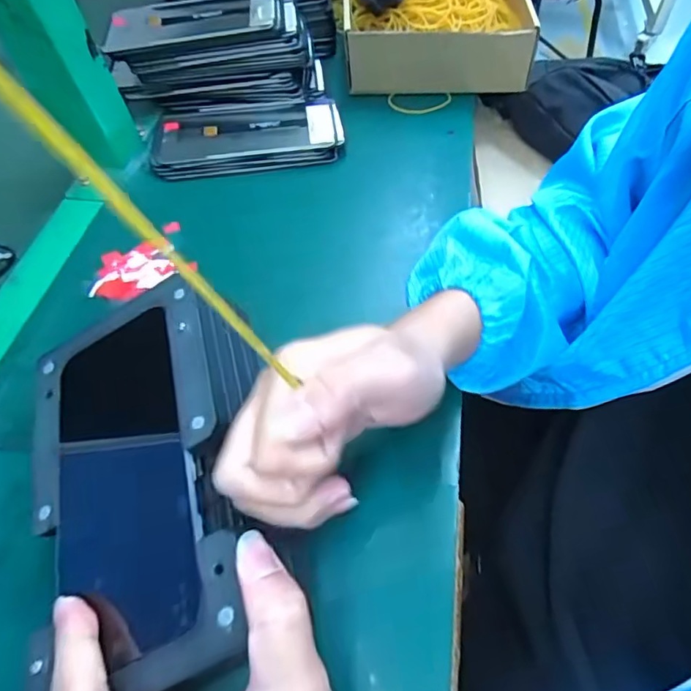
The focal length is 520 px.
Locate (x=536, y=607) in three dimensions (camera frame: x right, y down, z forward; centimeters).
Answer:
(13.9, 18.3, 38.6)

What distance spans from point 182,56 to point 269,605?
1.520 feet

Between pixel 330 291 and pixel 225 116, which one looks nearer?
pixel 330 291

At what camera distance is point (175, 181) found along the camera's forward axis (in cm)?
47.5

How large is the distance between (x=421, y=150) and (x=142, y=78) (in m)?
0.268

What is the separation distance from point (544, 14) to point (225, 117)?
72.28 inches

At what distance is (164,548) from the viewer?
25.6cm

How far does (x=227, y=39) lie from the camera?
1.522ft

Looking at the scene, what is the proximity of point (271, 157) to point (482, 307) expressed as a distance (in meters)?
0.266

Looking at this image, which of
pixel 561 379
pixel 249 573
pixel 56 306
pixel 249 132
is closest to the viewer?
pixel 249 573

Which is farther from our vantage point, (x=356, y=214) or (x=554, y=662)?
(x=356, y=214)

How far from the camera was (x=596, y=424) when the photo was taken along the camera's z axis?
0.317m

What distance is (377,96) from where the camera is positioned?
1.715 feet

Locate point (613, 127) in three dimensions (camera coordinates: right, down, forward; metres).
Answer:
(0.205, -0.168, 0.354)

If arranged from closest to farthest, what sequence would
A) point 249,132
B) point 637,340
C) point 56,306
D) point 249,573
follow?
point 249,573 < point 637,340 < point 56,306 < point 249,132

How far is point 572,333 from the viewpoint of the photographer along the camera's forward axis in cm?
36.7

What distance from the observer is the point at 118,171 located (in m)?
0.469

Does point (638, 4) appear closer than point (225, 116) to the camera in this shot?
No

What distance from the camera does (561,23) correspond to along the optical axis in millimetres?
1776

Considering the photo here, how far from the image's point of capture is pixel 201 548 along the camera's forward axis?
24.5cm

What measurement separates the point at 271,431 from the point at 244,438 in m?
0.026

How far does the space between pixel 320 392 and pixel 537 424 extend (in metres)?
0.229

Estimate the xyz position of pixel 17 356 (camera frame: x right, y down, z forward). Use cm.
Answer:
(-21.4, 0.2, 39.1)
